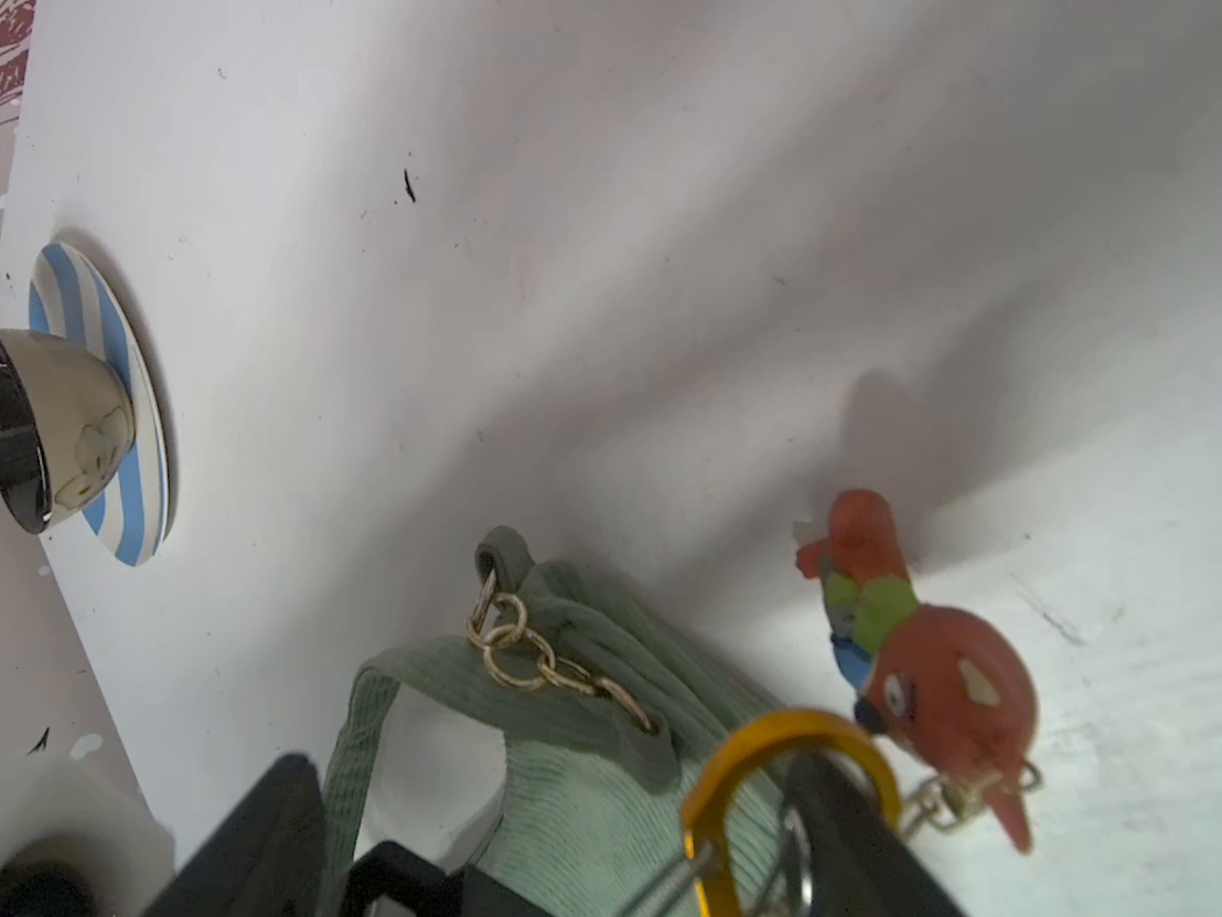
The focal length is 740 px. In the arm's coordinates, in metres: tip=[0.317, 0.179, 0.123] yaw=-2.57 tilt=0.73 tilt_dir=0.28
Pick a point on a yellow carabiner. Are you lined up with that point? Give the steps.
Yellow carabiner: at (799, 727)
Where the gripper would land if lowered vertically: (864, 494)
Error right in the image: about 0.017 m (measured in the arm's xy plane; from this camera angle, the point appears left of the landing spot)
Error up in the image: about -0.005 m
Image right, in the arm's axes = (cos(yaw), sin(yaw)) = (cos(-2.57), sin(-2.57)) = (-0.841, -0.541)
Image up, in the arm's axes = (-sin(yaw), cos(yaw)) = (0.541, -0.841)
Move = error right * image right + error up * image up = 0.017 * (-0.841, -0.541) + (-0.005) * (0.541, -0.841) = (-0.017, -0.005) m
Target = tip + move = (0.317, 0.179) + (-0.017, -0.005) = (0.300, 0.174) m
Length of the move = sqrt((-0.017)^2 + (-0.005)^2) = 0.018 m
Lined up (within 0.02 m)? 0.018 < 0.02, so yes
